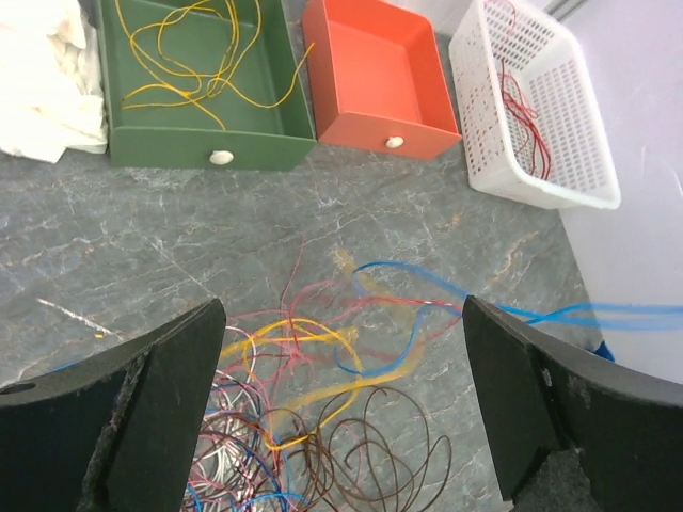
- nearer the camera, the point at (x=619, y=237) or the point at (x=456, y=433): The point at (x=456, y=433).
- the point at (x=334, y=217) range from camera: 48.7cm.
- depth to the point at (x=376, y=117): 47.1cm.
